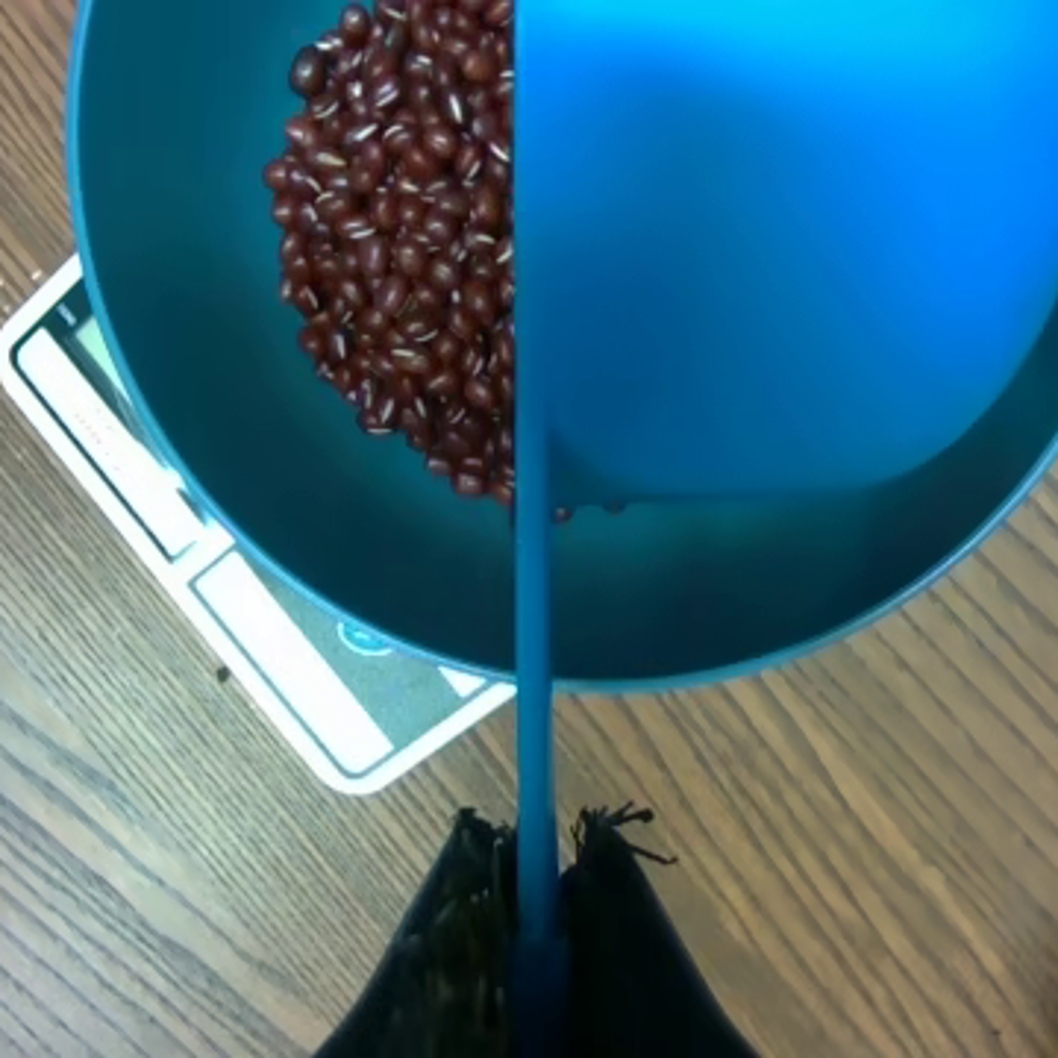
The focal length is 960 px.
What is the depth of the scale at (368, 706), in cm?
24.4
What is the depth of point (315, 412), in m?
0.19
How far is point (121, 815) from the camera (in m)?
0.27
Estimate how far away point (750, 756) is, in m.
0.26
